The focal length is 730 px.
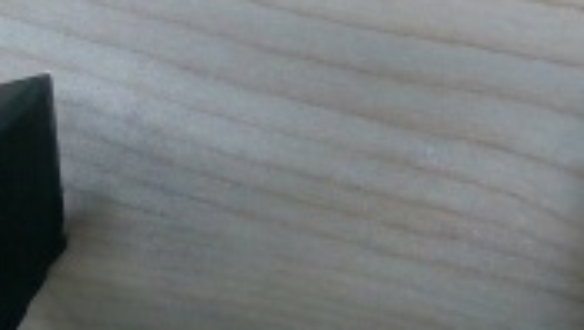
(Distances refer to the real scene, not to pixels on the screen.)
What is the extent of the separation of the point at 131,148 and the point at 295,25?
3.2 centimetres

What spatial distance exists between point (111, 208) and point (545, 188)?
61 millimetres

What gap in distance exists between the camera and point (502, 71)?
0.111 meters

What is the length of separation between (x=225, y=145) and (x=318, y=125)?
0.014 metres

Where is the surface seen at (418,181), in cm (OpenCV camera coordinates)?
(1.8, 0.2, 10.4)

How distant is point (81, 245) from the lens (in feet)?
0.330

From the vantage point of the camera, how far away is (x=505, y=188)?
104mm

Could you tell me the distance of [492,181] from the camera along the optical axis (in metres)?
0.104

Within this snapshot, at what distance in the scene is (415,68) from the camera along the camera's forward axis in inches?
4.36

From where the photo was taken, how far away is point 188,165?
105mm

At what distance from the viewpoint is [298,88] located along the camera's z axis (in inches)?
4.31

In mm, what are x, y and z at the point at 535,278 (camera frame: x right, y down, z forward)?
(32, 15, 99)

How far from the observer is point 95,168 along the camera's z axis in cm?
10.5

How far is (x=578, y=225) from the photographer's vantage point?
0.334 feet

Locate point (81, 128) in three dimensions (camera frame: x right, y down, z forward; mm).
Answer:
(-31, -6, 107)

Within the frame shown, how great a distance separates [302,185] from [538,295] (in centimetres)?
3.5

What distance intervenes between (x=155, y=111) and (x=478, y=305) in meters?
0.053

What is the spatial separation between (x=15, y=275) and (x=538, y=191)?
0.070 m
